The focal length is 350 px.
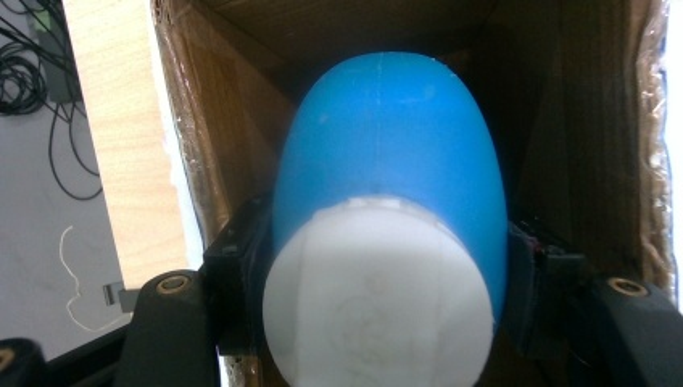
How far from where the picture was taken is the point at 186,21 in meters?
0.085

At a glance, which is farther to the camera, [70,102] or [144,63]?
[70,102]

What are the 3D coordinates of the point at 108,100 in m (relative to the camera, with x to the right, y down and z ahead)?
(-0.195, -0.078, 0.291)

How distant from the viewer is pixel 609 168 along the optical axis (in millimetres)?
76

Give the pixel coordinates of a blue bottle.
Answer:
[390,171]

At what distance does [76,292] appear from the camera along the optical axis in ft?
4.029

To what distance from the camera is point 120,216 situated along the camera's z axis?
0.313 metres

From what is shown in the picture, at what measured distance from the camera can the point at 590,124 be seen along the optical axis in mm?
81

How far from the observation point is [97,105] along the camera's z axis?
0.294m

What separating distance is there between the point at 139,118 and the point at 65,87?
99.5 centimetres

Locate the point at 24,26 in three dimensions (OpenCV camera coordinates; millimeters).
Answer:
(-923, -487, 1015)

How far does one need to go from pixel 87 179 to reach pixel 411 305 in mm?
1381

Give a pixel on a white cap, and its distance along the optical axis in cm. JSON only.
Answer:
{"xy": [379, 294], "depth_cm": 5.8}

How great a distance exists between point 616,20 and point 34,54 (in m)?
1.418

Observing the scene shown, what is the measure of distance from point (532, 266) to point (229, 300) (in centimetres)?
6.3

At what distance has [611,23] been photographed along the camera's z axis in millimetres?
70

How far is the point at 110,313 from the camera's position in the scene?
1217mm

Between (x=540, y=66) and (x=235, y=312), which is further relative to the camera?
(x=540, y=66)

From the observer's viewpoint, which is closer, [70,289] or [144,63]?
[144,63]
